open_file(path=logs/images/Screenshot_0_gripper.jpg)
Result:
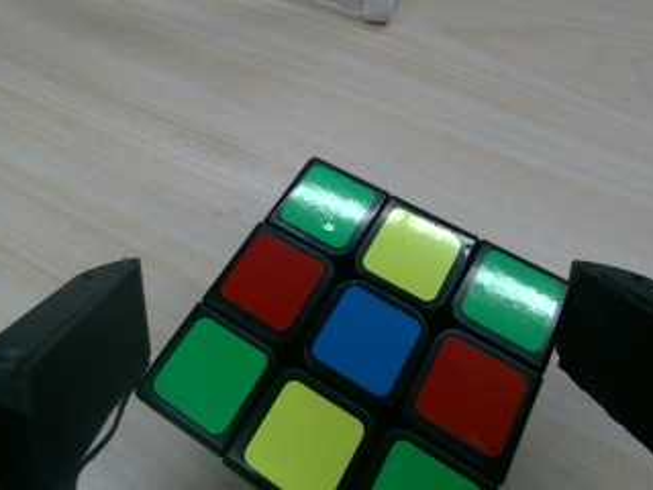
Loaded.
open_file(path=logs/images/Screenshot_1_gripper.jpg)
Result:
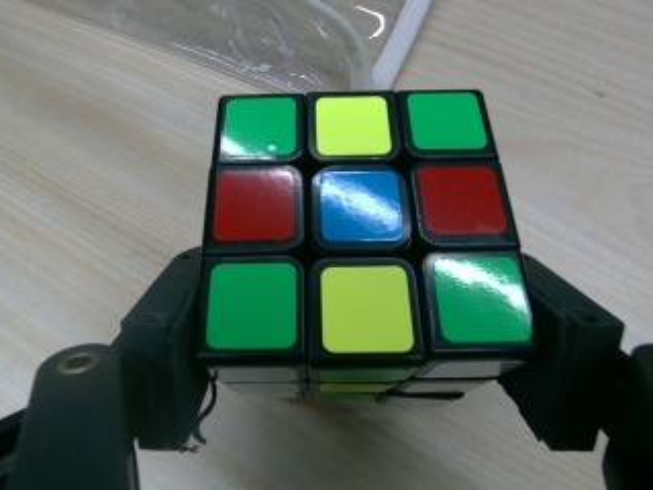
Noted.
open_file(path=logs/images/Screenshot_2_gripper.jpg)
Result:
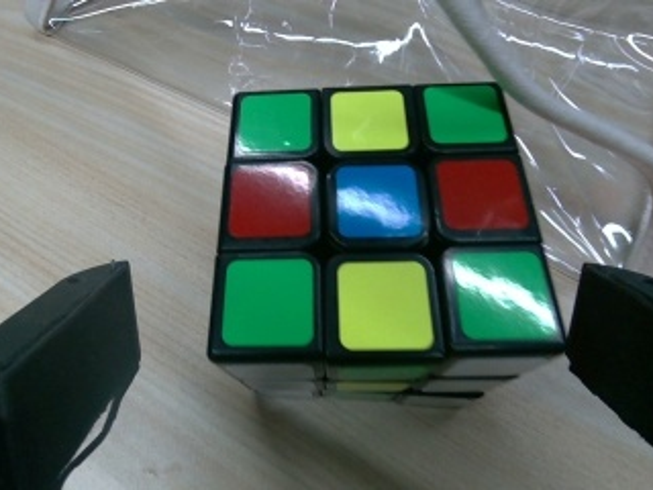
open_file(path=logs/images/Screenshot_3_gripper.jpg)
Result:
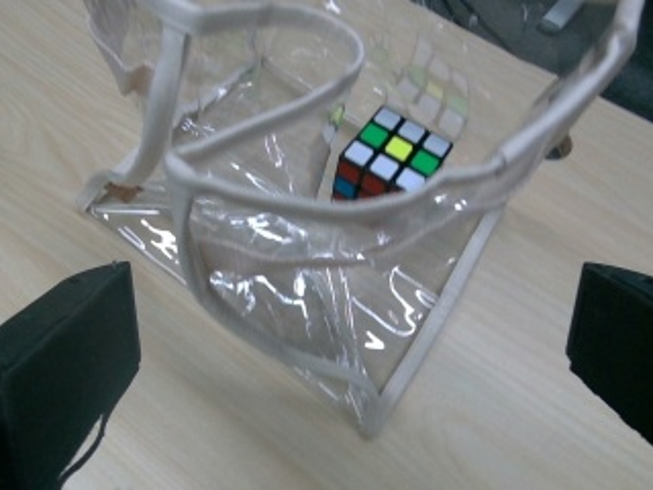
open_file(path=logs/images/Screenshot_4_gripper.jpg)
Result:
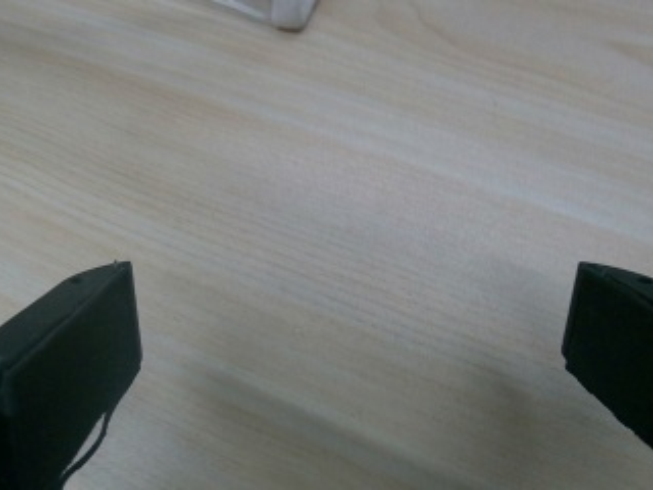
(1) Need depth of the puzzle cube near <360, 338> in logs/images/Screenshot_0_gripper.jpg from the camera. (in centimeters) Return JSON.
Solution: {"estimate_cm": 7.7}
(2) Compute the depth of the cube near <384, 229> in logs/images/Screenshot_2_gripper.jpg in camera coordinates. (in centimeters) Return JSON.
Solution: {"estimate_cm": 7.7}
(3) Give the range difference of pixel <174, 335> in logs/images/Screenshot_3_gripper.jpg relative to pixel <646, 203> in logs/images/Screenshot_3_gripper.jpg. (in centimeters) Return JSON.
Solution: {"estimate_cm": -9.3}
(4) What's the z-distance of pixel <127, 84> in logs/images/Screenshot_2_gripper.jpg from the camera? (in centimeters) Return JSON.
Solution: {"estimate_cm": 17.1}
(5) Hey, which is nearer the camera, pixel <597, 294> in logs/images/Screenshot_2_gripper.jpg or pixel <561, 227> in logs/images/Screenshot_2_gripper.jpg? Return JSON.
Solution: {"estimate": "pixel <597, 294> in logs/images/Screenshot_2_gripper.jpg"}
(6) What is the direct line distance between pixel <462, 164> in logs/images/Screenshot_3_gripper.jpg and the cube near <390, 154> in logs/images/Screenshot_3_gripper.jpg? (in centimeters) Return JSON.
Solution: {"estimate_cm": 9.1}
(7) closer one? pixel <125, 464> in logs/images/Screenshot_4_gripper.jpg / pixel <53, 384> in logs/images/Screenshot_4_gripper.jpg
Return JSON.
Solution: {"estimate": "pixel <53, 384> in logs/images/Screenshot_4_gripper.jpg"}
